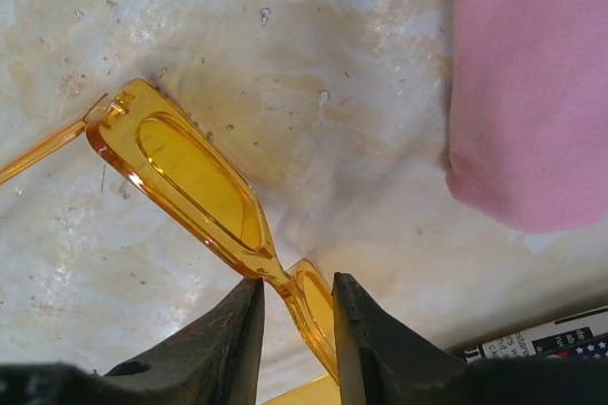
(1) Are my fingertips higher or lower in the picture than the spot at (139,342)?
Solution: higher
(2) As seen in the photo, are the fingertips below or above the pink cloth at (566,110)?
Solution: below
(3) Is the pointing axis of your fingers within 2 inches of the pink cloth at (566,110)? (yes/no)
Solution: no
